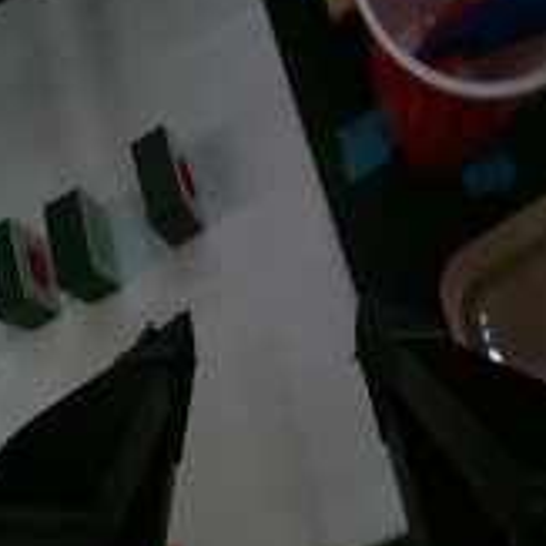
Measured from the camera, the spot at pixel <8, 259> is 0.267 meters away.
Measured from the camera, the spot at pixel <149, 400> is 0.098 meters away.
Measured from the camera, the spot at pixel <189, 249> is 0.287 meters away.
